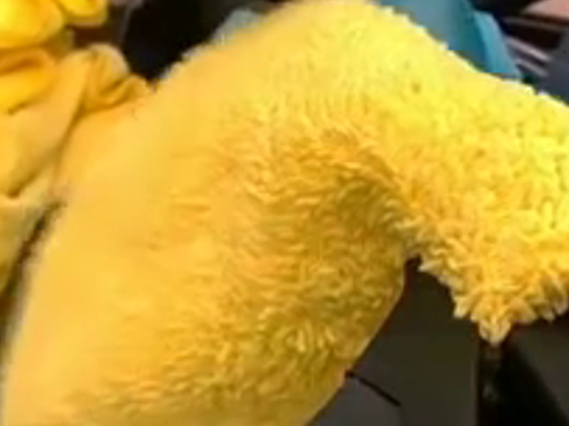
Say the depth of pixel <183, 385>. (Unit: millimeters) 113
Say the depth of pixel <290, 270>. (Unit: millimeters) 109
Say the depth of pixel <281, 354>. (Unit: millimeters) 109
Say the depth of pixel <91, 152>. (Unit: millimeters) 421
Say the depth of pixel <37, 228>. (Unit: millimeters) 395
Say the depth of pixel <276, 290>. (Unit: millimeters) 109
i need the depth for pixel <486, 287>
(Unit: millimeters) 88
